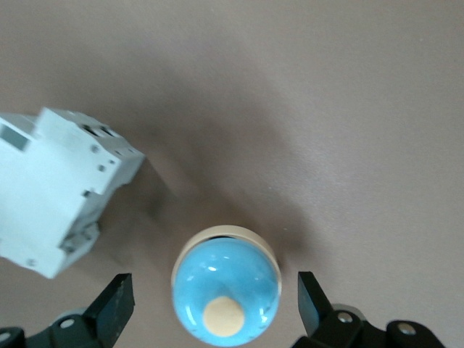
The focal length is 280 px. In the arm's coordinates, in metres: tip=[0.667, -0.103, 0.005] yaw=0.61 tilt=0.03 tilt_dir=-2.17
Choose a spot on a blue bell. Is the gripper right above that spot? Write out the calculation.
Blue bell: at (225, 291)
Going straight down, the gripper lands at: (215, 277)
Gap right in the picture ~ 0.007 m
Gap up in the picture ~ 0.006 m, after correcting for the viewing angle (in raw pixels, the point is below the landing spot)
Picture right, in the arm's axes = (cos(yaw), sin(yaw)) = (cos(0.61), sin(0.61)) = (0.820, 0.573)
Picture up, in the arm's axes = (-sin(yaw), cos(yaw)) = (-0.573, 0.820)
Move = gap right * picture right + gap up * picture up = 0.007 * (0.820, 0.573) + 0.006 * (-0.573, 0.820) = (0.002, 0.009) m
Target = tip + move = (0.667, -0.103) + (0.002, 0.009) = (0.669, -0.094) m
Distance to move = sqrt(0.002**2 + 0.009**2) = 0.009 m
Lined up (within 0.02 m)? 0.009 < 0.02, so yes
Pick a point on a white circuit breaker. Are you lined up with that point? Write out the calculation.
White circuit breaker: at (54, 193)
Going straight down, the gripper lands at: (215, 277)
Gap right in the picture ~ -0.075 m
Gap up in the picture ~ 0.055 m
Picture right, in the arm's axes = (cos(yaw), sin(yaw)) = (cos(0.61), sin(0.61)) = (0.820, 0.573)
Picture up, in the arm's axes = (-sin(yaw), cos(yaw)) = (-0.573, 0.820)
Move = gap right * picture right + gap up * picture up = -0.075 * (0.820, 0.573) + 0.055 * (-0.573, 0.820) = (-0.093, 0.002) m
Target = tip + move = (0.667, -0.103) + (-0.093, 0.002) = (0.574, -0.101) m
Distance to move = sqrt((-0.093)**2 + 0.002**2) = 0.093 m
Lined up (within 0.02 m)? 0.093 >= 0.02, so no
